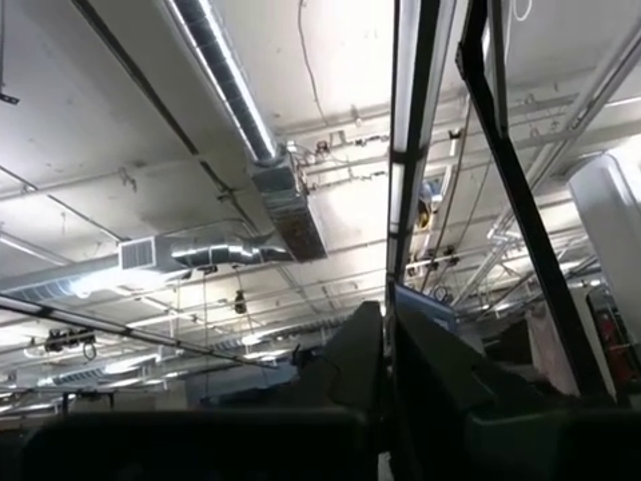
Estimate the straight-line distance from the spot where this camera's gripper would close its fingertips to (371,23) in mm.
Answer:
2377

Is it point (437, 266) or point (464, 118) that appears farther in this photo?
point (437, 266)

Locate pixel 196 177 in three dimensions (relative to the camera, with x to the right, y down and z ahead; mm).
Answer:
(-867, -448, 3115)

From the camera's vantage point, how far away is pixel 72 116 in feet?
8.096

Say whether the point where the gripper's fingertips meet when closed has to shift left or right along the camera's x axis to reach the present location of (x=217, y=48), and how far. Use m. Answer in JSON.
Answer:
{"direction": "left", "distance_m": 0.450}

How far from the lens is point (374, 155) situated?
316.4 centimetres

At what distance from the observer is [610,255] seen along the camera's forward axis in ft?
11.264

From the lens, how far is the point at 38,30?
200.1 centimetres

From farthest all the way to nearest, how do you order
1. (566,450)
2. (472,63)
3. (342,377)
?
(472,63), (342,377), (566,450)

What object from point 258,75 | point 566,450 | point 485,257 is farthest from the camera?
point 485,257

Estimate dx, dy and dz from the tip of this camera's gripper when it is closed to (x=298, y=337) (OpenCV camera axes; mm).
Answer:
(-281, 1176, 5253)

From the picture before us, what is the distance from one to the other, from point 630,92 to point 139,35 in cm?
331.4

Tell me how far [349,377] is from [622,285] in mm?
4095

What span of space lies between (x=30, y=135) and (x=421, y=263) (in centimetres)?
380.6

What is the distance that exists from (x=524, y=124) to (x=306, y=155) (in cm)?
166.5

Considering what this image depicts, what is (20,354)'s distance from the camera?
17.129ft

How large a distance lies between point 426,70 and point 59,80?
182.2cm

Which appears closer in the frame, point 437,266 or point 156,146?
point 156,146

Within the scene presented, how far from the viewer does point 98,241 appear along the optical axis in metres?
3.608

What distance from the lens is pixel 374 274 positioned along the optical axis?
16.758ft

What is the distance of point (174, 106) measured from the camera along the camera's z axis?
2514 millimetres

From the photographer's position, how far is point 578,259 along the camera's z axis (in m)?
5.020

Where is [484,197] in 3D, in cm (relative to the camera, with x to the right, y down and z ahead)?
(153.4, -40.6, 396.2)

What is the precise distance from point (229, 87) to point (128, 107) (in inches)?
30.24

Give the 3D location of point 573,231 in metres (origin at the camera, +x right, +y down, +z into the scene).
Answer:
(2.947, -0.102, 4.837)

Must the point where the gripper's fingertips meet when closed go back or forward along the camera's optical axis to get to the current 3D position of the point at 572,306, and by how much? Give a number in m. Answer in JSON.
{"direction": "forward", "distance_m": 0.624}

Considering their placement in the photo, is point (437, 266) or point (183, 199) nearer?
point (183, 199)
